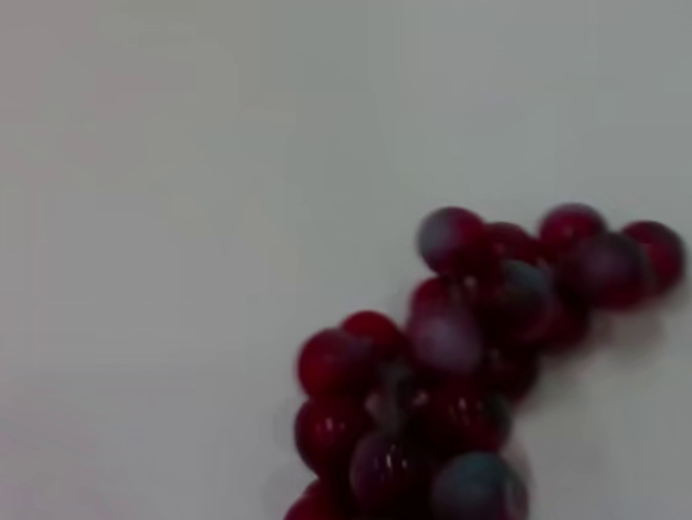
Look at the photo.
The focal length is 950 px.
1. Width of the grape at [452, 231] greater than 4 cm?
no
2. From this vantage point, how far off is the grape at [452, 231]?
10.2 in
